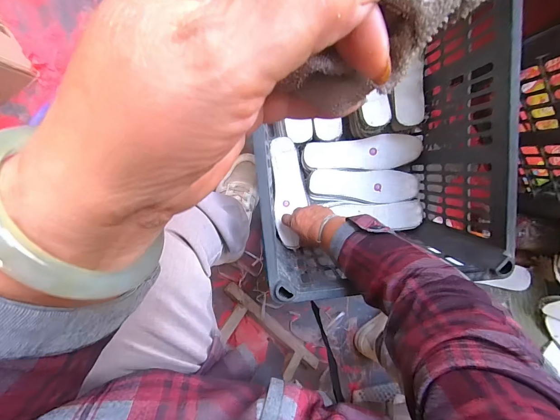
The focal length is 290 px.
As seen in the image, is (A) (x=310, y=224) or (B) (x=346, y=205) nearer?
(A) (x=310, y=224)

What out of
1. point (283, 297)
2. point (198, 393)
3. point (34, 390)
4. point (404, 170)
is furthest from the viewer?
point (404, 170)

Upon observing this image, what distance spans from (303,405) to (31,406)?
0.162 m

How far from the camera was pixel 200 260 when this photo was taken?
293 millimetres

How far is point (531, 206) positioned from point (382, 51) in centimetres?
71.9

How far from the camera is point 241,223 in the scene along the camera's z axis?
515mm

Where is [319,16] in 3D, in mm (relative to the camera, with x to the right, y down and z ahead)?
(10, -48, 73)

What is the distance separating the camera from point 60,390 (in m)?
0.161

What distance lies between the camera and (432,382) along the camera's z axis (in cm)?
20.9

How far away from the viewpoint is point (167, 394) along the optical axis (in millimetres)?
187

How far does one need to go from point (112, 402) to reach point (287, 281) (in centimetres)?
25.5

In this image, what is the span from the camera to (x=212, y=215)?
14.85 inches

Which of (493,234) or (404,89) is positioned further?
(404,89)

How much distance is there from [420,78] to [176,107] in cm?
59.9

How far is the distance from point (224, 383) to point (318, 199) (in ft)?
1.487

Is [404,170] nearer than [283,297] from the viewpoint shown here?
No

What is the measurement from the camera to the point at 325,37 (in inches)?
3.13

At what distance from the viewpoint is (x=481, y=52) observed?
1.383 feet

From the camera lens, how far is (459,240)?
49.2cm

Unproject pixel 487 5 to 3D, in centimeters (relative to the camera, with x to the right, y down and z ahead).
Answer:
(28.6, -28.1, 40.1)

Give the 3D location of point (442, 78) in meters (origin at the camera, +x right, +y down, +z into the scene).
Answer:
(0.284, -0.230, 0.509)

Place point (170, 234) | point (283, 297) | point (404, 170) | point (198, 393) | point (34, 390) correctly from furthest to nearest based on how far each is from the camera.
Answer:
1. point (404, 170)
2. point (283, 297)
3. point (170, 234)
4. point (198, 393)
5. point (34, 390)

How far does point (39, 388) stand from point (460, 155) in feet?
1.876
